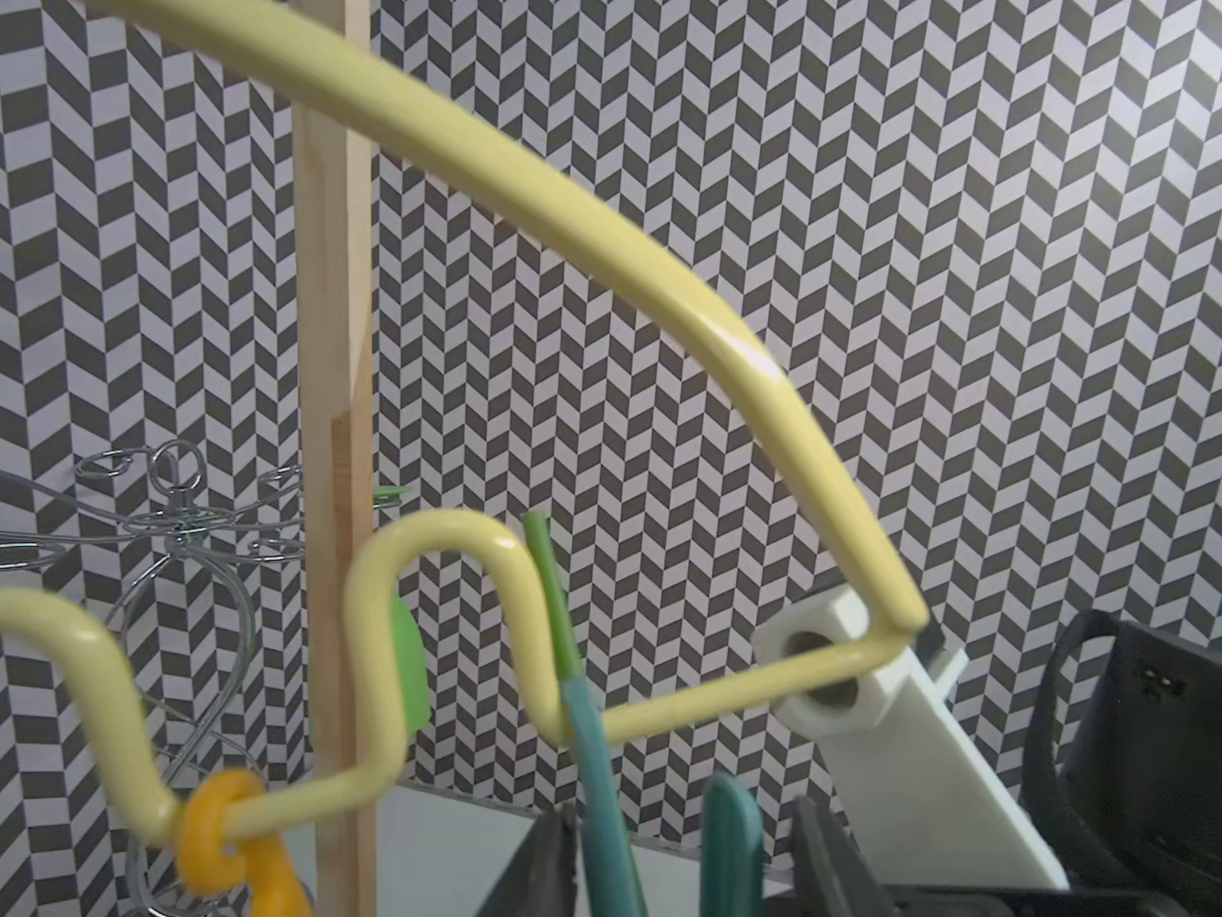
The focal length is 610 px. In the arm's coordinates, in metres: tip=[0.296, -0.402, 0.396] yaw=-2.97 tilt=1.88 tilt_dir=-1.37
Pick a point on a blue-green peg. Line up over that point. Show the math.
Blue-green peg: at (600, 789)
Where the gripper would land: (653, 822)
Gap right in the picture ≈ -0.008 m
Gap up in the picture ≈ -0.007 m, after correcting for the viewing angle (in raw pixels, the point is above the landing spot)
Picture right, in the arm's axes = (cos(yaw), sin(yaw)) = (cos(-2.97), sin(-2.97)) = (-0.985, -0.171)
Picture up, in the arm's axes = (-sin(yaw), cos(yaw)) = (0.171, -0.985)
Move = gap right × picture right + gap up × picture up = -0.008 × (-0.985, -0.171) + (-0.007) × (0.171, -0.985) = (0.007, 0.008) m
Goal = tip + move = (0.296, -0.402) + (0.007, 0.008) = (0.303, -0.394) m
Distance to move = √(0.007² + 0.008²) = 0.011 m
Lined up already (within 0.02 m)? 0.011 < 0.02, so yes
